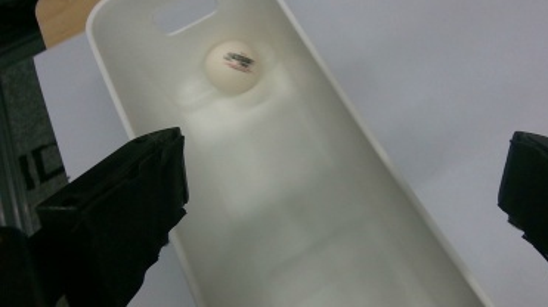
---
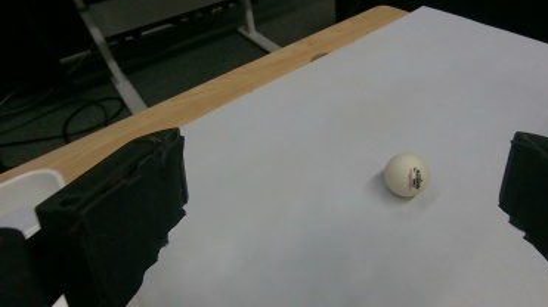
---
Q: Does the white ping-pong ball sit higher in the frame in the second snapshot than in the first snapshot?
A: no
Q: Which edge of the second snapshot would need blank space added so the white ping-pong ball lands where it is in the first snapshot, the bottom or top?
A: bottom
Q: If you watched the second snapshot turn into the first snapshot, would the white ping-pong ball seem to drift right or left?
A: left
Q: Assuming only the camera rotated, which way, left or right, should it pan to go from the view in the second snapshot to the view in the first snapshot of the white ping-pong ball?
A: right
